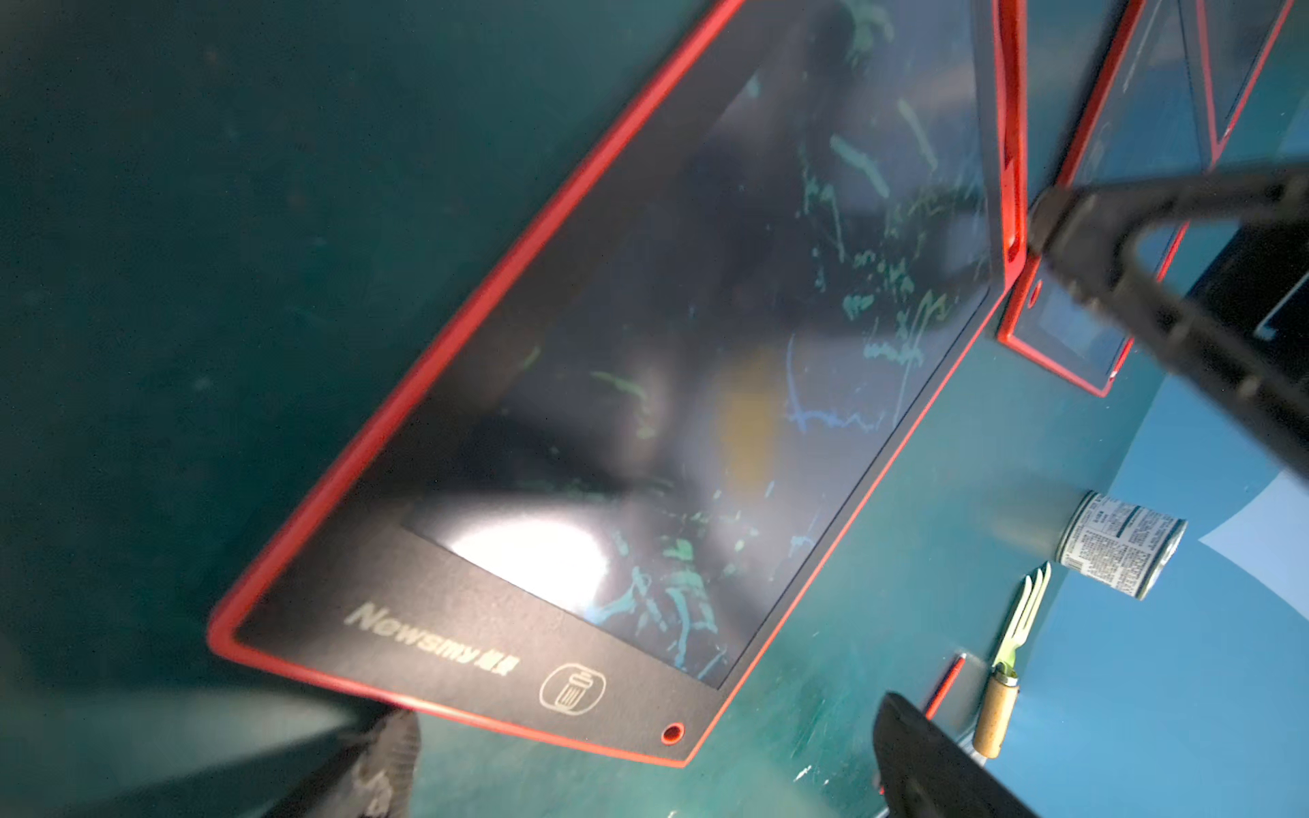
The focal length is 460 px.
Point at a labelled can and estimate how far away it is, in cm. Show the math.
Position in the image: (1120, 540)
Opposite edges: (1102, 581), (1136, 505)
Size in pixels = √((1136 - 1102)² + (581 - 505)²) = 83 px
Real size ≈ 6.8 cm
Distance from the camera = focal length × real size / size in pixels = 460 × 6.8 / 83 = 37.7 cm
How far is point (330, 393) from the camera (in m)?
0.067
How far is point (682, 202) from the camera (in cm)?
8.9
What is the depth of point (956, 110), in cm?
12.7
